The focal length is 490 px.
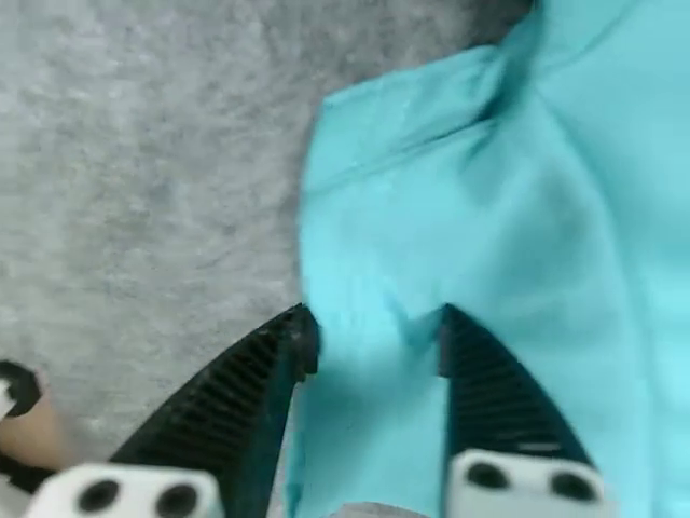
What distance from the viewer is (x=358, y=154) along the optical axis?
9.8 centimetres

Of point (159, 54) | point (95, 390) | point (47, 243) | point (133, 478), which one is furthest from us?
point (95, 390)

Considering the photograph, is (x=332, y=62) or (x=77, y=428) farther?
(x=77, y=428)

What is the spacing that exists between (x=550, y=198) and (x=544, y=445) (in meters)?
0.047

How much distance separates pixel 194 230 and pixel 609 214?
89mm

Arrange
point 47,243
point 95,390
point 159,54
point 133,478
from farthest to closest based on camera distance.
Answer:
point 95,390 → point 47,243 → point 159,54 → point 133,478

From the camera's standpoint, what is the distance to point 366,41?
9.0cm

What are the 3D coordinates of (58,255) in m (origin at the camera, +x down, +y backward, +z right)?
(0.001, -0.121, -0.069)

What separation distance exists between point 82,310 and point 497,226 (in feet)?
0.349

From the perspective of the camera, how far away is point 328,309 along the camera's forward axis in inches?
4.56

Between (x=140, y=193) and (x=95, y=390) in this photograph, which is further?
(x=95, y=390)

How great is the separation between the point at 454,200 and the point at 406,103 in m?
0.022

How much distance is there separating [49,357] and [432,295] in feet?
0.359

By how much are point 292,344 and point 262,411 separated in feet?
0.077

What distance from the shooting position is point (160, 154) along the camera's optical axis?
10.5 cm

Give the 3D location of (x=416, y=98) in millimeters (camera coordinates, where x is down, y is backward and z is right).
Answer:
(-29, -92, 15)

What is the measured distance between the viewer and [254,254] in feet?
0.380

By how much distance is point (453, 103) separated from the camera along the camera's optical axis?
3.58 inches

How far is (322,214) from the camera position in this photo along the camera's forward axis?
10.4 cm

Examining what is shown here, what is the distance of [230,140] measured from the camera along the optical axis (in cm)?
10.2

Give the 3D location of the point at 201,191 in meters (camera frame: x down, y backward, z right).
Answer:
(-0.013, -0.109, -0.031)

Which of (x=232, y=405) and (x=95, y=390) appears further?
(x=95, y=390)

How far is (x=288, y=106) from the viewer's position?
97mm
